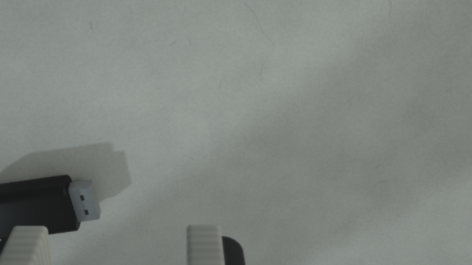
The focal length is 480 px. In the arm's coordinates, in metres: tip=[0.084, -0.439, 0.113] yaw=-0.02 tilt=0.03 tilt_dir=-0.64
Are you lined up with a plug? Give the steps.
Plug: at (37, 205)
Going straight down, the gripper lands at: (142, 59)
Offset right in the picture ≈ -0.038 m
Offset up in the picture ≈ -0.050 m
Picture right, in the arm's axes = (cos(yaw), sin(yaw)) = (cos(-0.02), sin(-0.02)) = (1.000, -0.020)
Picture up, in the arm's axes = (-sin(yaw), cos(yaw)) = (0.020, 1.000)
Move = offset right * picture right + offset up * picture up = -0.038 * (1.000, -0.020) + (-0.050) * (0.020, 1.000) = (-0.039, -0.049) m
New position = tip + move = (0.084, -0.439) + (-0.039, -0.049) = (0.045, -0.488) m
Length of the move = sqrt((-0.039)^2 + (-0.049)^2) = 0.063 m
Lined up (within 0.02 m)? 0.063 >= 0.02, so no
